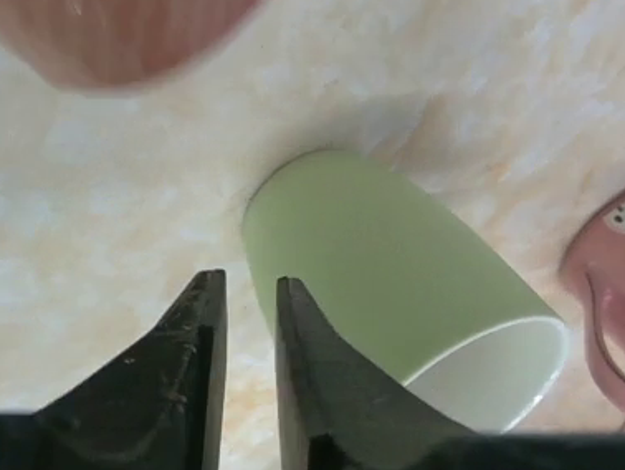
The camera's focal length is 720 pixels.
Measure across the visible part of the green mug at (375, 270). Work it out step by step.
True size ≈ 11.9 cm
Opposite edges: (248, 205), (560, 366)
Size in the image = sqrt((560 - 248)^2 + (366 - 205)^2) = 351 px
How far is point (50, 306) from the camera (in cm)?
26.4
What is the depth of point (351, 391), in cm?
8.5
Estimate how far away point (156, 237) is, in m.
0.264
